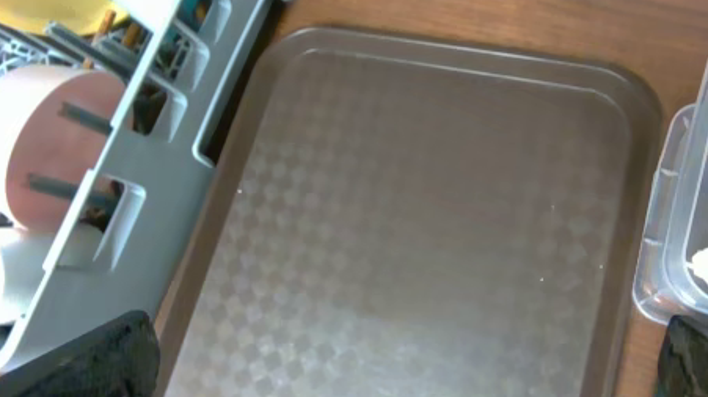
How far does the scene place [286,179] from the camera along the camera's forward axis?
38.9 cm

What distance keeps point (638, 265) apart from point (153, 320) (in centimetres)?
33.8

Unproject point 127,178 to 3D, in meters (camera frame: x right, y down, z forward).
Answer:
(-0.144, -0.014, 0.340)

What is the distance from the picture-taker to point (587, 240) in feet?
1.010

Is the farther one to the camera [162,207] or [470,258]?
[162,207]

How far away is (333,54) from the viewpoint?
400 mm

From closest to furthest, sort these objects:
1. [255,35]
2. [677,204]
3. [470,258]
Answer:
[677,204] < [470,258] < [255,35]

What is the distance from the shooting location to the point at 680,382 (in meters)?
0.082

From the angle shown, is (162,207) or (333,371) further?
(162,207)

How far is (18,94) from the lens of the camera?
32.0 centimetres

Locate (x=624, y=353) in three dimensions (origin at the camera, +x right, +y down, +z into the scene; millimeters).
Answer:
(158, 91, 287)

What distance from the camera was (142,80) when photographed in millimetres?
329

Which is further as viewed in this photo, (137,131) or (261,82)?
(261,82)

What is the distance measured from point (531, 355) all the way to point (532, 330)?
0.048 ft

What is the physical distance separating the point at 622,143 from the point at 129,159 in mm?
317

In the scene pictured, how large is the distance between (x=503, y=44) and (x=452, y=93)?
0.170 feet

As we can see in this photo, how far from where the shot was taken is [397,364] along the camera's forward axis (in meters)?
0.331

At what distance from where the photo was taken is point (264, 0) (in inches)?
15.68

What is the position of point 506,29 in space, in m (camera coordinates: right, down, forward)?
(0.112, -0.125, 0.360)

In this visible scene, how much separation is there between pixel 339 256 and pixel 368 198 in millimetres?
45

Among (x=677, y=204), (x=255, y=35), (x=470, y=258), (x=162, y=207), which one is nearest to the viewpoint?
(x=677, y=204)

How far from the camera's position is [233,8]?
375mm

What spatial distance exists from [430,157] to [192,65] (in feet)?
0.593
